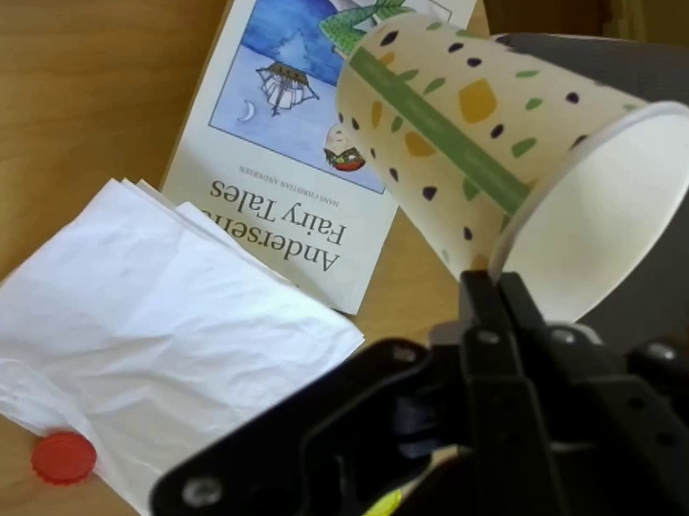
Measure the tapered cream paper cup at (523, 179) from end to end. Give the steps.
Physical size ≈ 12.3 cm
Edges: (340, 117), (664, 228)
Size in pixels = sqrt((664 - 340)^2 + (228 - 117)^2) = 342 px
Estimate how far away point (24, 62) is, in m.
0.296
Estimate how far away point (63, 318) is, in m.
0.313
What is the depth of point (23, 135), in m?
0.301
